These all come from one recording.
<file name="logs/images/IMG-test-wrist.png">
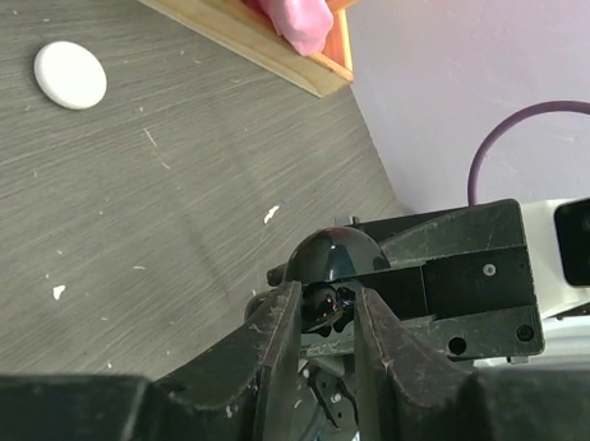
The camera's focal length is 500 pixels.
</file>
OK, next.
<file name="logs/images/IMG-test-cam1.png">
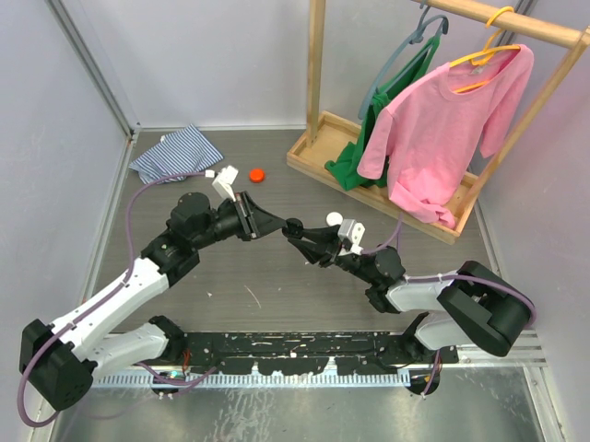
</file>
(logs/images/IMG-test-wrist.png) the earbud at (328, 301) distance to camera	16.1 cm
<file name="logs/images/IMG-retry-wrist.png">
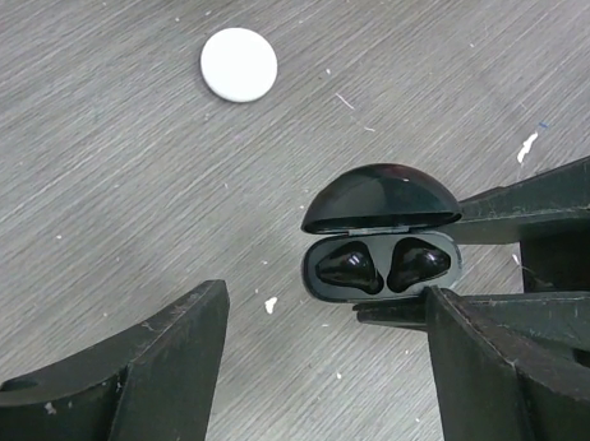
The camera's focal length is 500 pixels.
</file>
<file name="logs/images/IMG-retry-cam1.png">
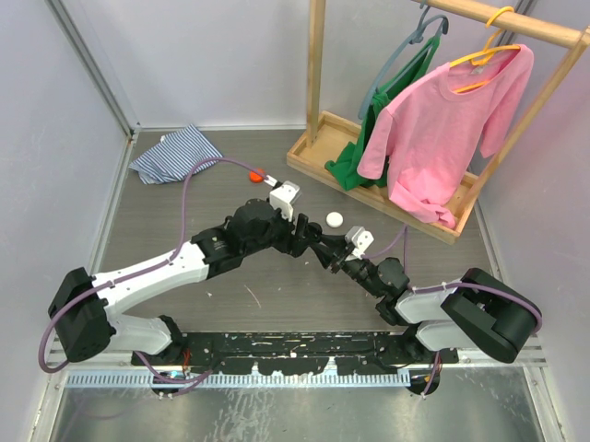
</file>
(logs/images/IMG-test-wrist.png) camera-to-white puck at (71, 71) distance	37.5 cm
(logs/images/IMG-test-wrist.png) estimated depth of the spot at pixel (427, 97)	72.3 cm
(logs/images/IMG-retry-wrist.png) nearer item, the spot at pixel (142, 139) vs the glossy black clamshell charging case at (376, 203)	the glossy black clamshell charging case at (376, 203)
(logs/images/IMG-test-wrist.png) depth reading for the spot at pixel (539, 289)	23.7 cm
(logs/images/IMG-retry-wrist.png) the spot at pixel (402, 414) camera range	31.7 cm
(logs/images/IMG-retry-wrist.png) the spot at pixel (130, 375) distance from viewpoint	8.1 cm
